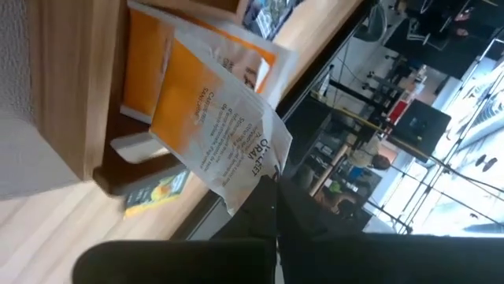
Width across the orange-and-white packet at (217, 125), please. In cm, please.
6 cm.
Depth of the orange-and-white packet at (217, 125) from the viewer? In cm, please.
10 cm.
